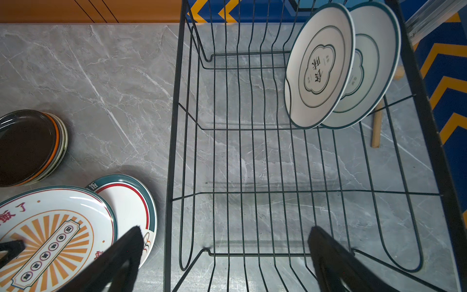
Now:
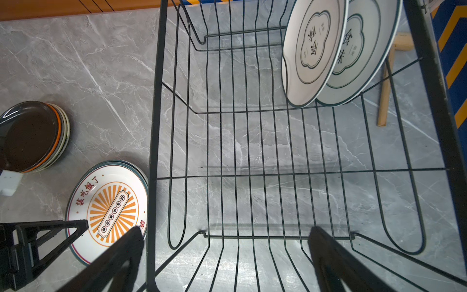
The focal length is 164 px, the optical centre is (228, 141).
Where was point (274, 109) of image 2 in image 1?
[278, 128]
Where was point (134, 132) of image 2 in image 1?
[137, 145]
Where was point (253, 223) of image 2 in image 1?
[258, 240]
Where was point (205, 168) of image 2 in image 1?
[211, 184]
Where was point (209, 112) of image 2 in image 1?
[215, 129]
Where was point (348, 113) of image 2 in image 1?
[345, 134]
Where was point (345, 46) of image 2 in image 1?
[346, 76]
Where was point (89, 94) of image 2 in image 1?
[89, 105]
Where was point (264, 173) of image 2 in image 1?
[269, 190]
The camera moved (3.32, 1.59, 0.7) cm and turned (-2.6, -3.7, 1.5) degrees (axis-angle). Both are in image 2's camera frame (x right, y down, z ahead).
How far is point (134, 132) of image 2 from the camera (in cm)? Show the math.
Same point in image 1: (137, 145)
Lens distortion: small
With the camera's turn undone = (137, 145) rotated by (2.6, 3.7, -1.5) degrees = (150, 140)
Disparity in x = 150 − 134 = 16 px
Pixels from centre = 150 − 228 = -78 px
Depth = (focal length × move right − pixels from centre × move ahead) ÷ disparity = (164 × 3.32 − (-78) × 0.7) ÷ 16 = (544.48 − (-54.6)) ÷ 16 = 599.08 ÷ 16 = 37.4 cm
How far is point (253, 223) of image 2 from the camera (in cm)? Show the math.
Same point in image 1: (258, 240)
Lens distortion: small, but non-square pixels can throw off triangulation
Depth by eye ≈ 30.6 cm
